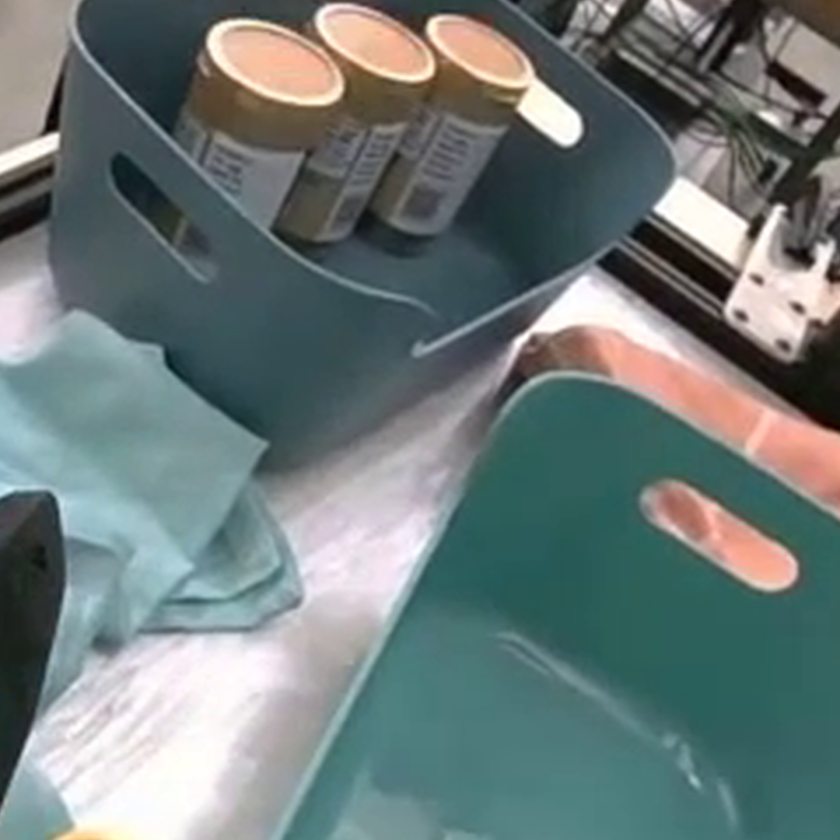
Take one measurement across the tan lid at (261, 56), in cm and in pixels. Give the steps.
Actual size ≈ 5.8 cm
Edges: (210, 31), (342, 97)
Size in pixels = √((342 − 210)² + (97 − 31)²) = 148 px
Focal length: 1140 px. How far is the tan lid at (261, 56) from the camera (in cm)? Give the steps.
Distance from the camera = focal length × actual size / size in pixels = 1140 × 5.8 / 148 = 44.7 cm
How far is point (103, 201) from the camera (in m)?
0.413
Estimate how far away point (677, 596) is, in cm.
41.6
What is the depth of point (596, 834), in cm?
39.5
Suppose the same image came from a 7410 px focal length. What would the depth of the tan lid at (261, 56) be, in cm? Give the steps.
Distance from the camera = focal length × actual size / size in pixels = 7410 × 5.8 / 148 = 290.4 cm
